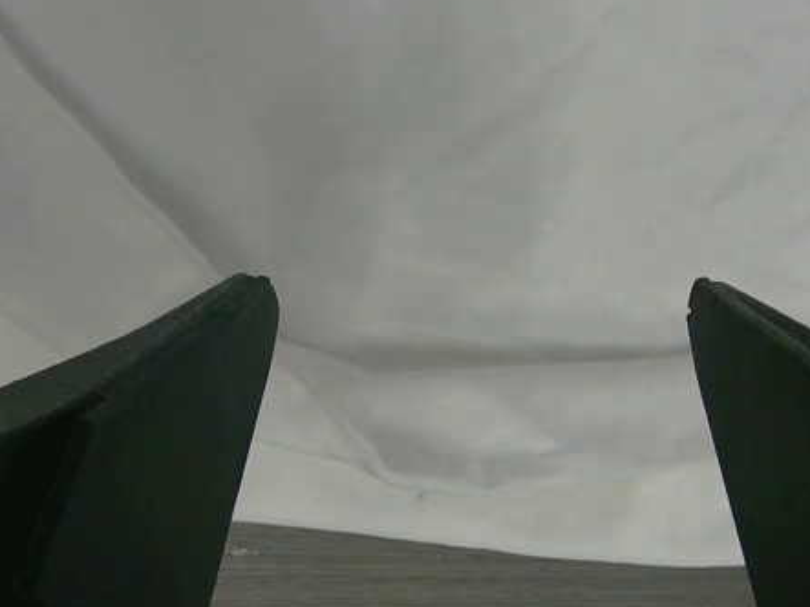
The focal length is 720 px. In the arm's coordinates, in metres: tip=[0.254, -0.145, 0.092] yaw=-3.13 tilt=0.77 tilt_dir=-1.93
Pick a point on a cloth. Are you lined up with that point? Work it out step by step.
Cloth: at (514, 41)
Going straight down, the gripper lands at: (400, 227)
Offset right in the image ≈ 0.037 m
Offset up in the image ≈ 0.056 m
Image right, in the arm's axes = (cos(yaw), sin(yaw)) = (cos(-3.13), sin(-3.13)) = (-1.000, -0.012)
Image up, in the arm's axes = (-sin(yaw), cos(yaw)) = (0.012, -1.000)
Move = offset right × image right + offset up × image up = 0.037 × (-1.000, -0.012) + 0.056 × (0.012, -1.000) = (-0.036, -0.056) m
Target = tip + move = (0.254, -0.145) + (-0.036, -0.056) = (0.218, -0.201) m
Length of the move = √((-0.036)² + (-0.056)²) = 0.067 m
Lined up (within 0.02 m)? 0.067 ≥ 0.02, so no
